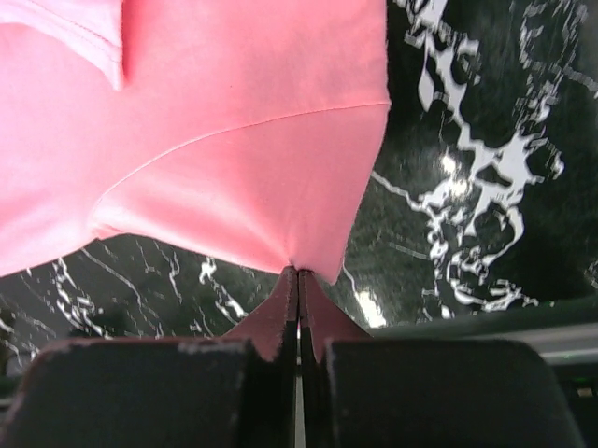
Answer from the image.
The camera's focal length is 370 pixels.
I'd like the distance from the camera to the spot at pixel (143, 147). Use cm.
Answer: 18.6 cm.
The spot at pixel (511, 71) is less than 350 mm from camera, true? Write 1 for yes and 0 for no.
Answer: 1
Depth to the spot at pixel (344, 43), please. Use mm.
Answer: 152 mm.
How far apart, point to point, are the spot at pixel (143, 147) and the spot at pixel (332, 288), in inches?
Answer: 5.6 in.
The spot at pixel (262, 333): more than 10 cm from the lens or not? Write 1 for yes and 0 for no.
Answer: 0
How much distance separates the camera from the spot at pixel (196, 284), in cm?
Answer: 27.4 cm.
